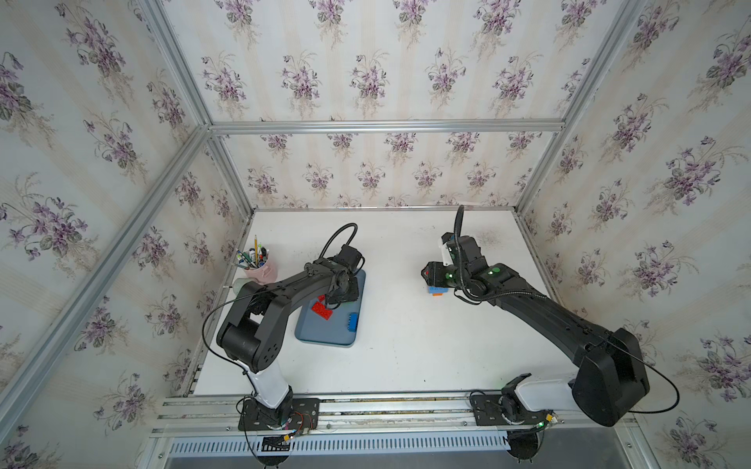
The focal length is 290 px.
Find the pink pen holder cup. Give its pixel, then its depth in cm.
(259, 273), 92.7 cm
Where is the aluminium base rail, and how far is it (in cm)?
(427, 427), 73.4 cm
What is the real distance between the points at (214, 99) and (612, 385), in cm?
118.4
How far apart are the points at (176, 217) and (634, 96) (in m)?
1.310
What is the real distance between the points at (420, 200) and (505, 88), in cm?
51.9
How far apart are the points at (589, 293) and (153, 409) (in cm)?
129.1
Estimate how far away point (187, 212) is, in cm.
89.5
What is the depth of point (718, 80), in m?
0.576
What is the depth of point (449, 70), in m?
0.873
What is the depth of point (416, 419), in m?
0.743
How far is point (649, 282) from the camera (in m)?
0.714
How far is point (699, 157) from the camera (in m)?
0.610
